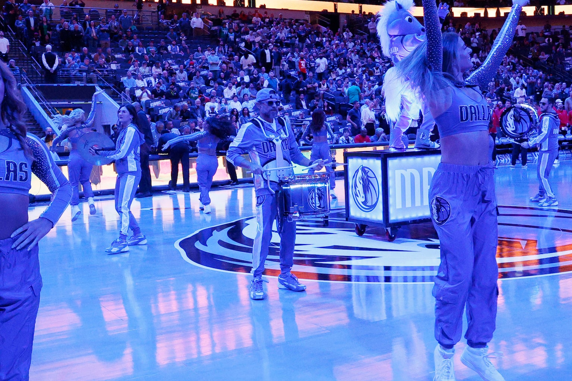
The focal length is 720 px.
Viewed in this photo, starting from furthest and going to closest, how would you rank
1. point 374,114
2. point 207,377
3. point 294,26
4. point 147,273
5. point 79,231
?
point 294,26 → point 374,114 → point 79,231 → point 147,273 → point 207,377

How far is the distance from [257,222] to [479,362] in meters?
2.82

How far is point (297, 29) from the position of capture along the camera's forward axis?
31.3 m

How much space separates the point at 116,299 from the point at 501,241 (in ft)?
14.3

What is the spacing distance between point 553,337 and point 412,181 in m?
4.17

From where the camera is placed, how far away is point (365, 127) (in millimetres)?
17718

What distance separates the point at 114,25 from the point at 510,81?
1550 centimetres

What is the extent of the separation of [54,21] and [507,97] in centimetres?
1580

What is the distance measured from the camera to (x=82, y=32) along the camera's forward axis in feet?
75.1

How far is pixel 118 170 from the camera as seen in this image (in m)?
9.35

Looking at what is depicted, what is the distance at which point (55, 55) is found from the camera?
20259 mm

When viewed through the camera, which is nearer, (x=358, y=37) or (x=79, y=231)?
(x=79, y=231)

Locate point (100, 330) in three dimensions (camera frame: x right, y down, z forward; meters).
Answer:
(-1.37, 1.04, 5.46)

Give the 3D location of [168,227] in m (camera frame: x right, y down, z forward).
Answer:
(-1.73, 0.55, 10.85)

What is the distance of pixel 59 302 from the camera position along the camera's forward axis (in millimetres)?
6430

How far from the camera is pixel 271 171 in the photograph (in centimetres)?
599

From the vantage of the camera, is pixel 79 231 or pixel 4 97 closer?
pixel 4 97

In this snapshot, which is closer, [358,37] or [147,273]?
[147,273]

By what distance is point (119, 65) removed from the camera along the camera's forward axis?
22.4m

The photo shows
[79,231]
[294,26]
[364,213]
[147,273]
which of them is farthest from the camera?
[294,26]

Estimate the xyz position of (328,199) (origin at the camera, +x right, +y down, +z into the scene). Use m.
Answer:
(0.44, 0.09, 7.44)

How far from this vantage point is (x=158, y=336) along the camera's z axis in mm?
5210

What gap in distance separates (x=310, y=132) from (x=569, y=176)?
715 cm
